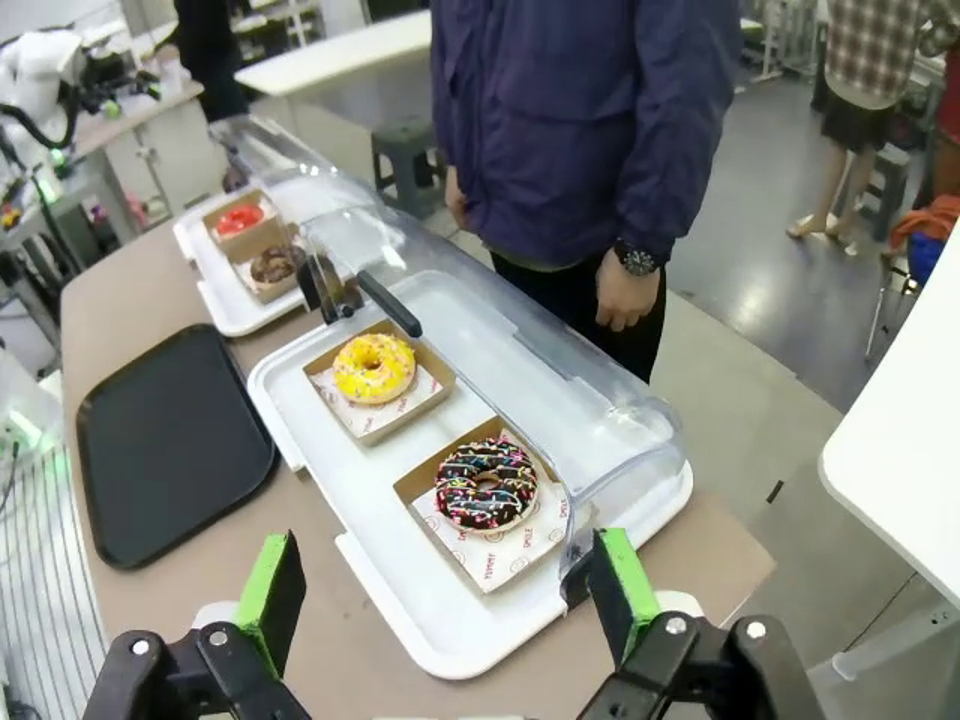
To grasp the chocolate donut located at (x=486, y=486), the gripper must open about 9 cm.
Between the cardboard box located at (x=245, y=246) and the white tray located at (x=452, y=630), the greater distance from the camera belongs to the cardboard box.
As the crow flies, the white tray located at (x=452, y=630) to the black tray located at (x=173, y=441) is 43 cm.
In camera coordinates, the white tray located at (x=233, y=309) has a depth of 76 cm.
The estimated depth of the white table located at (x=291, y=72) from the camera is 147 cm.
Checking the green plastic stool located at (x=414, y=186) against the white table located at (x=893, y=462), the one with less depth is the white table.
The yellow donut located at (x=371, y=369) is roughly 9 cm across.
